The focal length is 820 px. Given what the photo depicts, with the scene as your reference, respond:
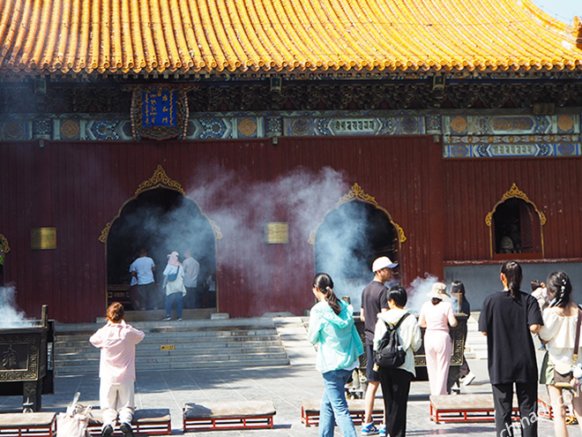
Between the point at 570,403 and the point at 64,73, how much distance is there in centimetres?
1022

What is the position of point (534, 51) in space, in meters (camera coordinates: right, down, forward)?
(4.51, -3.09, 15.15)

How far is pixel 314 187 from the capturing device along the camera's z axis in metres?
15.9

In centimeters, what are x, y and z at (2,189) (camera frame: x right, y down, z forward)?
(-533, -54, 1522)

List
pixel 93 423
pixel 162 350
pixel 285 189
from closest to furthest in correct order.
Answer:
pixel 93 423, pixel 162 350, pixel 285 189

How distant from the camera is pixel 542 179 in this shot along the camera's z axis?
53.3 ft

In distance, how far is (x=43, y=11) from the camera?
54.7 feet

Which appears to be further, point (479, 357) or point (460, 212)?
point (460, 212)

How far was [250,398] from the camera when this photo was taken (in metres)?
9.55

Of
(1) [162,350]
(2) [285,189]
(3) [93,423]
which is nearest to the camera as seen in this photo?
(3) [93,423]

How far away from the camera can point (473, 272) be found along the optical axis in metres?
15.9

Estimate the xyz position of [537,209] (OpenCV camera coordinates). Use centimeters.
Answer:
(486, -17, 1615)

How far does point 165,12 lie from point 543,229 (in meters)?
8.83

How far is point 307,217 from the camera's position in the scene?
1583cm

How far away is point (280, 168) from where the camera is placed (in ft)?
51.7

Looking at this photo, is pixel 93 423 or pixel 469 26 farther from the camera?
pixel 469 26

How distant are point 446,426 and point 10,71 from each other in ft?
31.3

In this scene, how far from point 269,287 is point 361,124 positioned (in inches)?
142

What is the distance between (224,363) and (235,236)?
327 centimetres

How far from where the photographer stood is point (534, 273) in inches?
629

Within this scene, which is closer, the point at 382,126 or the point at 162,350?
the point at 162,350

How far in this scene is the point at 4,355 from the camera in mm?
8574

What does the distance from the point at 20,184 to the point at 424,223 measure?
25.2ft
